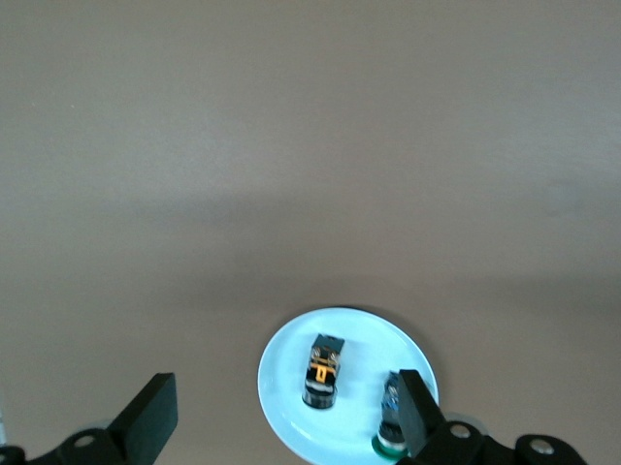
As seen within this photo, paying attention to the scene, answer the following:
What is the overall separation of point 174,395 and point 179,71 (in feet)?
1.114

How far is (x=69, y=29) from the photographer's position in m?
0.400

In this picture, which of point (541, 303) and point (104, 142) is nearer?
point (541, 303)

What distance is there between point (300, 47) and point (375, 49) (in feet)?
0.230

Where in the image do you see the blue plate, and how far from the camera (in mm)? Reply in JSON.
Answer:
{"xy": [292, 388], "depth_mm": 405}

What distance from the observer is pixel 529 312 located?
0.347 m

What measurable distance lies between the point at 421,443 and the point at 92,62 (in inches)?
18.41

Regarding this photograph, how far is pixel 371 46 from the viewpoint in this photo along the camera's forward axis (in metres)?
0.339

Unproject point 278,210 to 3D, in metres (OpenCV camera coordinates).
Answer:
(-0.035, -0.026, 0.383)

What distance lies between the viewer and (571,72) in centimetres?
30.9

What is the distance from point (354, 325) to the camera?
1.248 feet

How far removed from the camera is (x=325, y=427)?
0.402m

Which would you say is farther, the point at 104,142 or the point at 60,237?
the point at 60,237

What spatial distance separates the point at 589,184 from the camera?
32.0 cm

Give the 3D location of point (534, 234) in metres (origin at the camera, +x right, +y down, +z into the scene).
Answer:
(0.198, -0.002, 0.336)

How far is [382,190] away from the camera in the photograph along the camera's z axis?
1.172 ft

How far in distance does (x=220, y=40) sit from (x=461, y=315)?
0.357 meters

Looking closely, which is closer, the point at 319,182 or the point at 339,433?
the point at 319,182
